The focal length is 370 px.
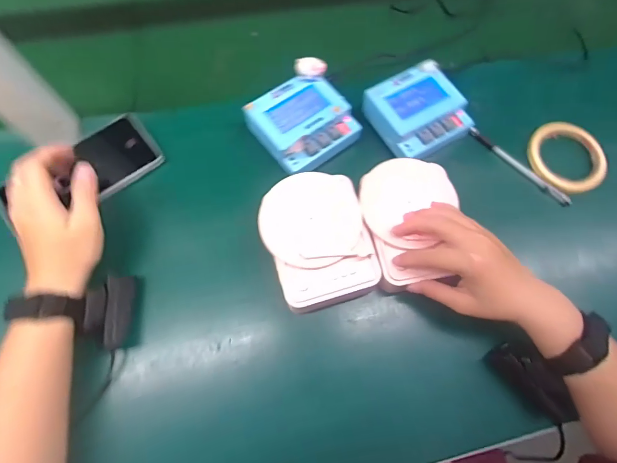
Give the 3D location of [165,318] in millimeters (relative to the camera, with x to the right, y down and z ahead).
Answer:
(-181, 110, 501)

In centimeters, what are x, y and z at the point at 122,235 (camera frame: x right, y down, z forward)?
(-22.3, 0.2, 47.0)

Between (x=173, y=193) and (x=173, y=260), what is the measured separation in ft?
0.286

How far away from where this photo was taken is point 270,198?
378 millimetres

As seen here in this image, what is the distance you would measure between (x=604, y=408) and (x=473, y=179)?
0.871ft

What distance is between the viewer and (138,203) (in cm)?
47.9

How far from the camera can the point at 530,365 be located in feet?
1.082

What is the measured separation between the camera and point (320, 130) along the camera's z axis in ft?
1.382

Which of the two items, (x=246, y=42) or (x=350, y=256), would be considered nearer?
(x=350, y=256)

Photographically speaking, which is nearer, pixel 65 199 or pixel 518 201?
pixel 65 199

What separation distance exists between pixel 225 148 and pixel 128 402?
1.003 feet

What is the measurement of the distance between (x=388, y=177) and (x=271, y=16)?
0.365 meters

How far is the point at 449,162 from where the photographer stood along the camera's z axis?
1.492 ft

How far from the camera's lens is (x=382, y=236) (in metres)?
0.364

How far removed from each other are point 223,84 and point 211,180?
0.204 metres

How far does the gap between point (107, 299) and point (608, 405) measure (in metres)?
0.483

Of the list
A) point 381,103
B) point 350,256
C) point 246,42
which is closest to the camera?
point 350,256

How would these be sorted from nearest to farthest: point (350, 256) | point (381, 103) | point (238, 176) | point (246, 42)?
point (350, 256) < point (381, 103) < point (238, 176) < point (246, 42)

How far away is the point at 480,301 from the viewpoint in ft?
1.044

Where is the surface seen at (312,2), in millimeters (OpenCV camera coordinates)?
(6, -356, 541)

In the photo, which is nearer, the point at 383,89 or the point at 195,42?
the point at 383,89

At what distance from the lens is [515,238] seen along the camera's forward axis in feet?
1.383

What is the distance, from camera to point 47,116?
40.1 centimetres
